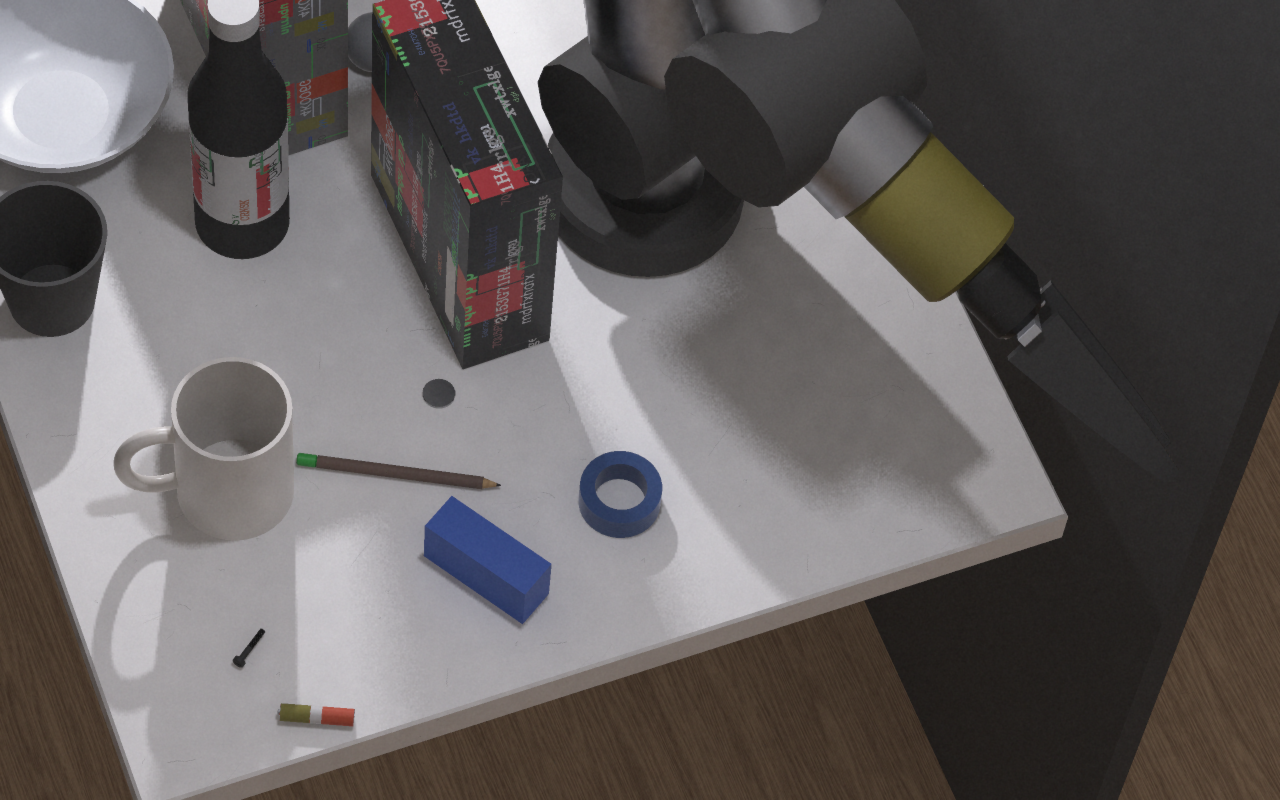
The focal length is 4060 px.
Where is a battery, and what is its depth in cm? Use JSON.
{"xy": [316, 714], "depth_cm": 239.0}
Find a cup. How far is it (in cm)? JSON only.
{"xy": [50, 256], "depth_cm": 253.7}
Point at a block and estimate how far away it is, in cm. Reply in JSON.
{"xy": [487, 559], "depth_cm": 241.7}
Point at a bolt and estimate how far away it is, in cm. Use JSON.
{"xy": [248, 649], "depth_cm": 241.3}
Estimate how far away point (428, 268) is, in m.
2.525
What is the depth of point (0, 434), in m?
3.371
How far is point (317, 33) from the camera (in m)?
2.499
